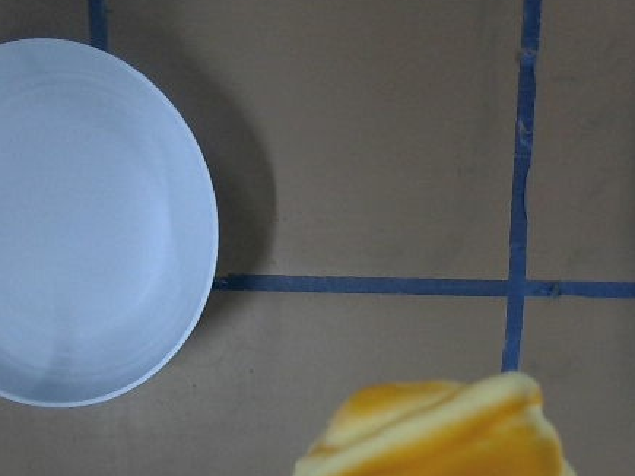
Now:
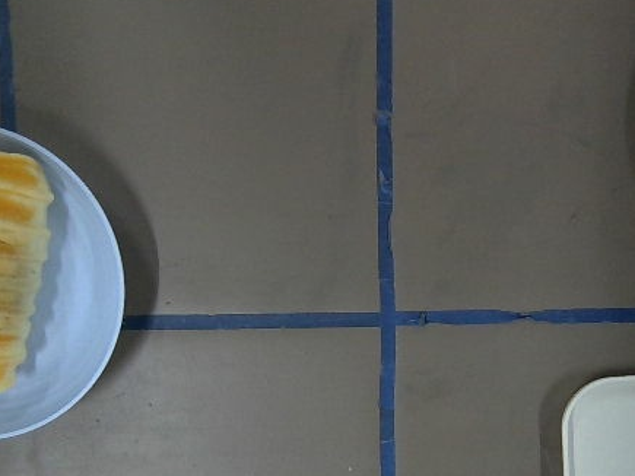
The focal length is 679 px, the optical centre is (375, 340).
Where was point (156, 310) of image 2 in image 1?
[261, 269]
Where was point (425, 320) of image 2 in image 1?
[558, 291]
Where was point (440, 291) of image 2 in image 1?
[577, 259]
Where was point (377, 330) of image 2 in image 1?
[503, 301]
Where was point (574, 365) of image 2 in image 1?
out of view
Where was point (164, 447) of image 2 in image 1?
[264, 418]
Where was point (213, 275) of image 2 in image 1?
[325, 233]
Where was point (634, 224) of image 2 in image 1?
out of view
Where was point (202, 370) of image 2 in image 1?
[308, 337]
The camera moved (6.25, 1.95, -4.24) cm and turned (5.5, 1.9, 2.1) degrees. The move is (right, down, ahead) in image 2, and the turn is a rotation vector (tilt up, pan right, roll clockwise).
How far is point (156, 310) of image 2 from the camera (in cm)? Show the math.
In image 1: (261, 269)
Lens distortion: small
Corrected for the turn = (261, 269) rotated by (-5.5, -1.9, -2.1) degrees = (237, 339)
Parallax in x = 237 - 156 = 81 px
Pixels from centre = 237 - 375 = -138 px
Depth = (focal length × move right - pixels from centre × move ahead) / parallax = (679 × 6.25 - (-138) × (-4.24)) / 81 = (4243.75 - 585.12) / 81 = 3658.63 / 81 = 45.2 cm
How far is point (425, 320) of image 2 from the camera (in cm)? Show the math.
In image 1: (558, 291)
Lens distortion: small
Corrected for the turn = (558, 291) rotated by (-5.5, -1.9, -2.1) degrees = (533, 350)
Parallax in x = 533 - 425 = 108 px
Pixels from centre = 533 - 375 = 158 px
Depth = (focal length × move right - pixels from centre × move ahead) / parallax = (679 × 6.25 - 158 × (-4.24)) / 108 = (4243.75 - (-669.92)) / 108 = 4913.67 / 108 = 45.5 cm
